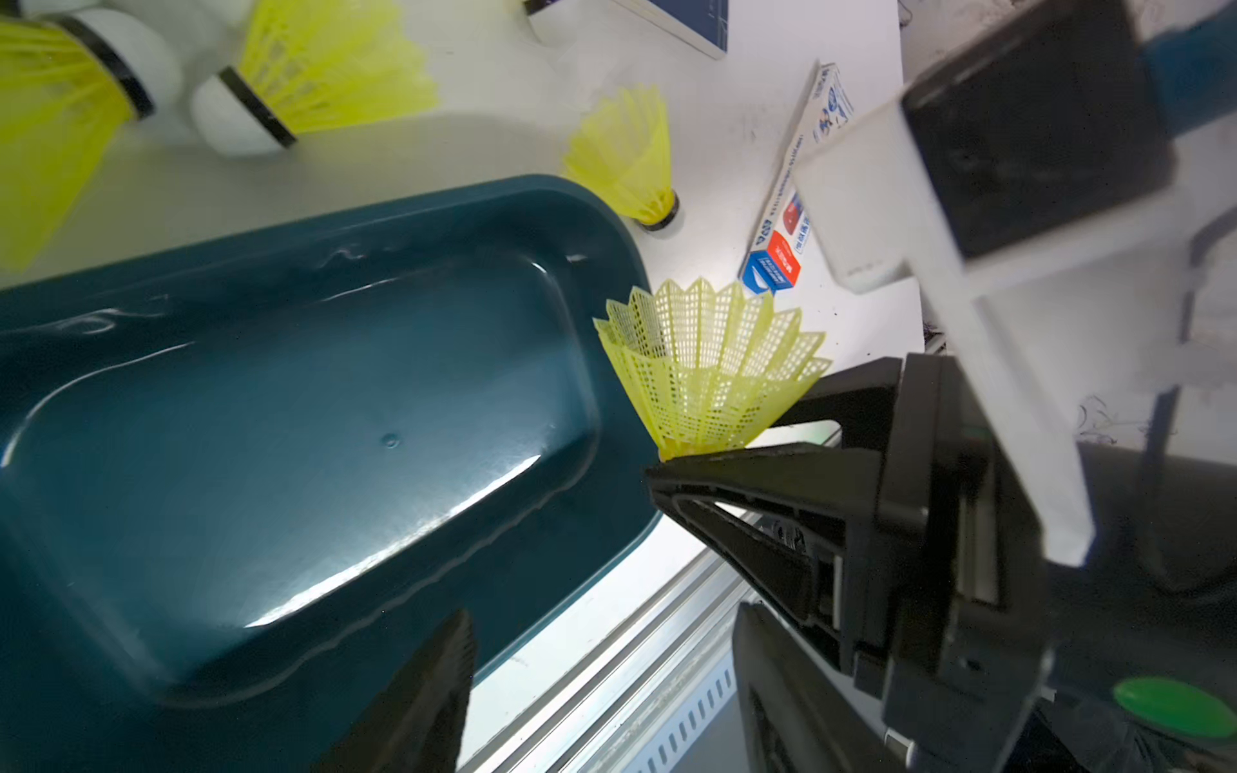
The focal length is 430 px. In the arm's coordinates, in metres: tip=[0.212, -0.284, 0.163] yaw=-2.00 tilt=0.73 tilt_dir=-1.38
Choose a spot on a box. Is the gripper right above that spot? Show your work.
Box: at (310, 438)
Spot straight below the gripper: (437, 471)
Offset right in the picture ≈ -0.051 m
Offset up in the picture ≈ 0.022 m
Picture right, in the arm's axes = (cos(yaw), sin(yaw)) = (cos(-2.00), sin(-2.00)) = (-0.416, -0.909)
Picture up, in the arm's axes = (-sin(yaw), cos(yaw)) = (0.909, -0.416)
Move = offset right × picture right + offset up × picture up = -0.051 × (-0.416, -0.909) + 0.022 × (0.909, -0.416) = (0.041, 0.037) m
New position = tip + move = (0.212, -0.284) + (0.041, 0.037) = (0.253, -0.247) m
Length of the move = √(0.041² + 0.037²) = 0.055 m
Lined up (within 0.02 m)? 0.055 ≥ 0.02, so no
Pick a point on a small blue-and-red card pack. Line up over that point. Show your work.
Small blue-and-red card pack: at (788, 219)
Spot straight below the gripper: (437, 471)
Offset right in the picture ≈ 0.266 m
Offset up in the picture ≈ 0.150 m
Picture right, in the arm's axes = (cos(yaw), sin(yaw)) = (cos(-2.00), sin(-2.00)) = (-0.416, -0.909)
Picture up, in the arm's axes = (-sin(yaw), cos(yaw)) = (0.909, -0.416)
Move = offset right × picture right + offset up × picture up = 0.266 × (-0.416, -0.909) + 0.150 × (0.909, -0.416) = (0.026, -0.304) m
New position = tip + move = (0.212, -0.284) + (0.026, -0.304) = (0.238, -0.588) m
Length of the move = √(0.026² + (-0.304)²) = 0.305 m
Lined up already (within 0.02 m)? 0.305 ≥ 0.02, so no
